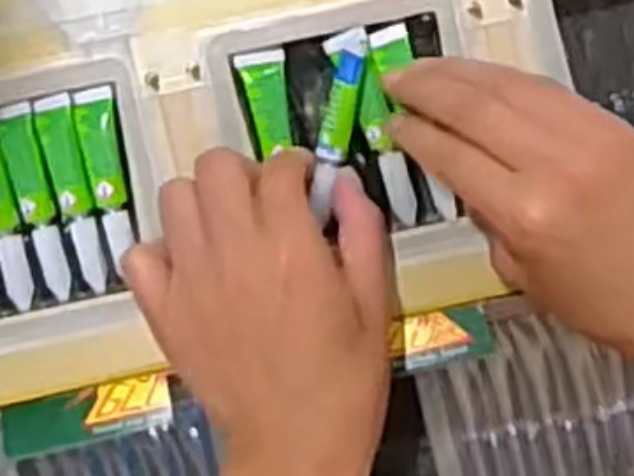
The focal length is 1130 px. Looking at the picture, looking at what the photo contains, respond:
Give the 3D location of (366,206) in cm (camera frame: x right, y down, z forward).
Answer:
(2.0, -1.3, 45.5)

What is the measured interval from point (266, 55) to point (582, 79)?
0.13m

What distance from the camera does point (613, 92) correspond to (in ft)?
1.55

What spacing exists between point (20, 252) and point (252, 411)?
133 mm

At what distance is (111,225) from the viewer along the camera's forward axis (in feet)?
1.56

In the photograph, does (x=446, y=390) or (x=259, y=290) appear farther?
(x=446, y=390)

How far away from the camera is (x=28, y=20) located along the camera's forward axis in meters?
0.46

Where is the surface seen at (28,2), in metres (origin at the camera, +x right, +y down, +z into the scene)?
(-0.118, -0.096, 0.462)

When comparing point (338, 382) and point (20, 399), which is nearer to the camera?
point (338, 382)

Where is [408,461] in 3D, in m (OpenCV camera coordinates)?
(0.042, 0.102, 0.526)

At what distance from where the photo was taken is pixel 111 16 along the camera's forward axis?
0.46 m

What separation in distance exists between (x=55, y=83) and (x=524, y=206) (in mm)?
202

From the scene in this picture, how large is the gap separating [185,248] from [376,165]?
0.306 ft

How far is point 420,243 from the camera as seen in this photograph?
0.47 metres

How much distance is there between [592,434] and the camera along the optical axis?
50.4cm

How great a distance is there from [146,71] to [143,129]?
0.02 metres

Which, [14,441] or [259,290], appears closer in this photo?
[259,290]

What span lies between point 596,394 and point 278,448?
0.537 ft

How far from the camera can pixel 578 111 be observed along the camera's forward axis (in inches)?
16.21

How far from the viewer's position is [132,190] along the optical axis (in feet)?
1.55

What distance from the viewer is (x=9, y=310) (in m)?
0.49
